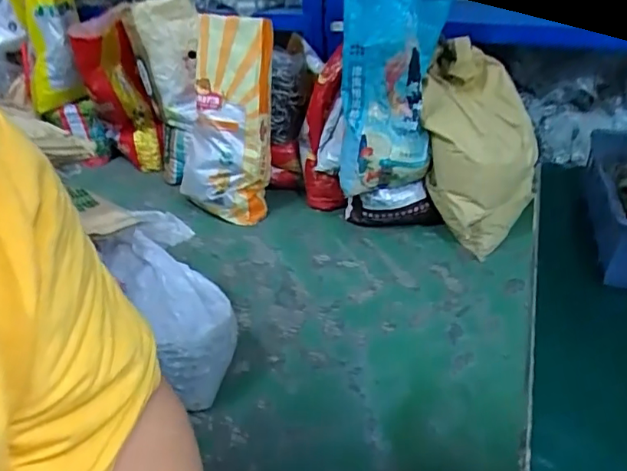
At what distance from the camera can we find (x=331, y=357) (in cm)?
129.5

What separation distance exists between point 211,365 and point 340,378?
0.300m

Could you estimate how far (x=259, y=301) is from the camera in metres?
1.522

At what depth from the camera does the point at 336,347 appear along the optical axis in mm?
1322

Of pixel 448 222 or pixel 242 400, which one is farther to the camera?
pixel 448 222

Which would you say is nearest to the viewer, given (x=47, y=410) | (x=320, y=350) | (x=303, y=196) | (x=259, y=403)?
(x=47, y=410)

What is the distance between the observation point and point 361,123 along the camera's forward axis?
4.997 ft

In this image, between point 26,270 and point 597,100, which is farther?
point 597,100

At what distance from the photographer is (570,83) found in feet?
4.659

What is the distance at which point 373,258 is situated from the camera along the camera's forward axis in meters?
1.598

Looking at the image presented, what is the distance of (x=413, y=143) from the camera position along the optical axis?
1500 millimetres

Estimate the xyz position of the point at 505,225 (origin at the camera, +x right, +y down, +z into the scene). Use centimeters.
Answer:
(54.2, -2.7, 150.3)

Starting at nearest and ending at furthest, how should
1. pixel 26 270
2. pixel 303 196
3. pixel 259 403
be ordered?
pixel 26 270
pixel 259 403
pixel 303 196

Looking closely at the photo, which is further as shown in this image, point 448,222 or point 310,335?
point 448,222

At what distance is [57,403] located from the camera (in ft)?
0.608

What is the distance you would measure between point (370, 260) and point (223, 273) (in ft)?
1.521

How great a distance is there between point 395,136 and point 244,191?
0.638m

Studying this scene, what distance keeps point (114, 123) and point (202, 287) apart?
5.703 ft

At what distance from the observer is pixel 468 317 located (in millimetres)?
1309

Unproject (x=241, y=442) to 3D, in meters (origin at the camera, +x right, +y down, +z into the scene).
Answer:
(-0.152, 0.437, 1.125)

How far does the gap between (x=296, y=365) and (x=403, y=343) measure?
0.269 metres

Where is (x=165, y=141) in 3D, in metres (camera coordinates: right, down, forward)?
(-0.766, -0.485, 2.747)

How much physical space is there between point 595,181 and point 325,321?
1058 millimetres
